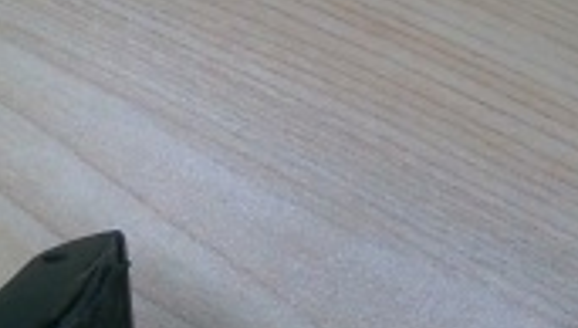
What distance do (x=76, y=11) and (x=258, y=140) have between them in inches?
1.85

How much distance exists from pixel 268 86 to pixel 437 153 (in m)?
0.03

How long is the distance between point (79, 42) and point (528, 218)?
86 mm

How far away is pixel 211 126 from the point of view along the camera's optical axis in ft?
0.42

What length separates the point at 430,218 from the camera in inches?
4.56

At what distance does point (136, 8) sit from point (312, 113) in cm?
4.2

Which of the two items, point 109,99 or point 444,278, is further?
point 109,99

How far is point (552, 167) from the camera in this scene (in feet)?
0.39

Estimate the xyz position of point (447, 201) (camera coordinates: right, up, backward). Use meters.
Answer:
(0.026, -0.006, -0.117)

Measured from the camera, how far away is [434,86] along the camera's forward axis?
131 mm

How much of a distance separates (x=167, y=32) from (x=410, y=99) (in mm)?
47

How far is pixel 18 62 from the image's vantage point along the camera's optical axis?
0.14 metres

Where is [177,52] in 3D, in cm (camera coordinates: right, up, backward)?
(-2.0, 2.0, -13.8)

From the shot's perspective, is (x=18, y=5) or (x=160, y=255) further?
(x=18, y=5)

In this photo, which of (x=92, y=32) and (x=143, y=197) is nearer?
(x=143, y=197)

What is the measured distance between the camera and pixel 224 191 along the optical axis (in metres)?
0.12

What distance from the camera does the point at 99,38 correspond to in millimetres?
140

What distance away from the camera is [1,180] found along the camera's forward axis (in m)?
0.12

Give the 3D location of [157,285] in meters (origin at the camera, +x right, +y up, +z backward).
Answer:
(-0.020, -0.019, -0.111)

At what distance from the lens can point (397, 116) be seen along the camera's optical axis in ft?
0.42

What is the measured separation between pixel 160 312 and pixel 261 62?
50 millimetres
